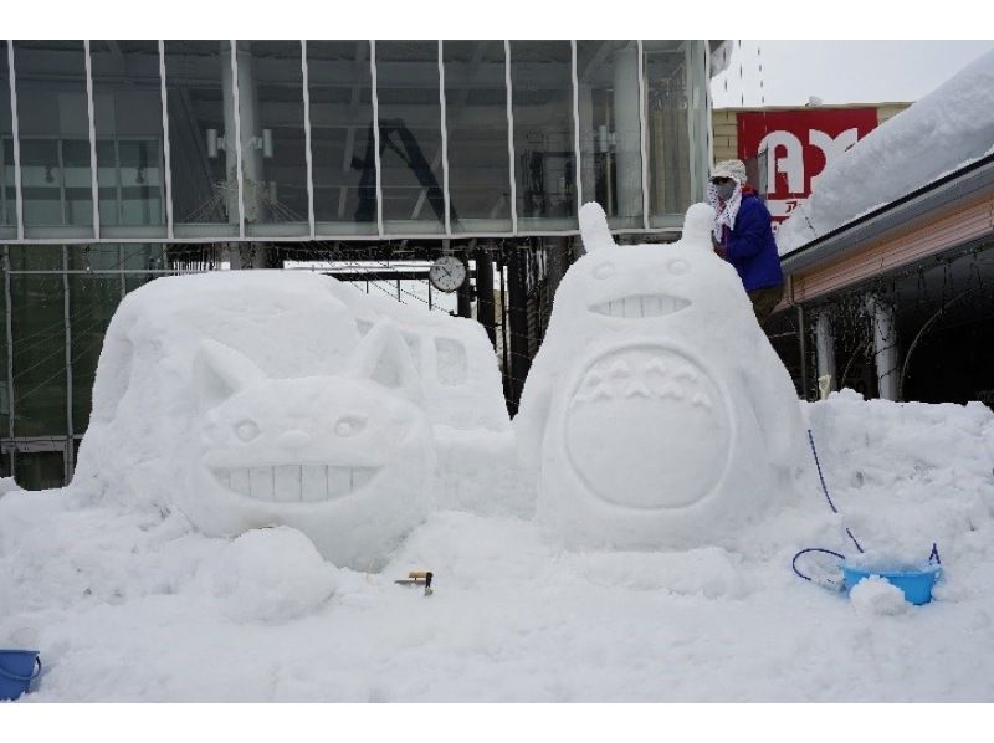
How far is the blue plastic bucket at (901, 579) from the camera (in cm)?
365.8
